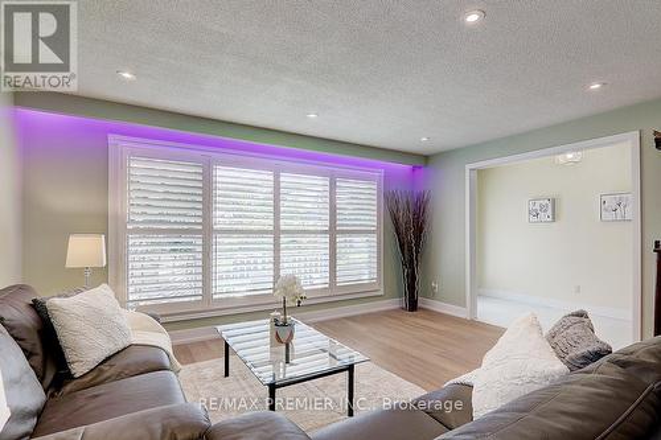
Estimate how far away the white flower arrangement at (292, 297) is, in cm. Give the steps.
Edge pixels: (278, 278), (287, 323)
Actual span ≈ 34.0 cm
Apparent span = sqrt((287 - 278)^2 + (323 - 278)^2) = 46 px
Focal length ≈ 330 px
Depth = focal length * actual span / apparent span = 330 * 34.0 / 46 = 243.9 cm
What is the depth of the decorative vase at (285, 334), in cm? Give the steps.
Edge pixels: (274, 332), (294, 332)
Actual span ≈ 14.9 cm
Apparent span = 294 - 274 = 20 px
Depth = focal length * actual span / apparent span = 330 * 14.9 / 20 = 245.8 cm
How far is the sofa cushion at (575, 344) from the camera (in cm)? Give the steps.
Edge pixels: (562, 316), (593, 362)
Actual span ≈ 21.9 cm
Apparent span = sqrt((593 - 562)^2 + (362 - 316)^2) = 55 px
Depth = focal length * actual span / apparent span = 330 * 21.9 / 55 = 131.4 cm
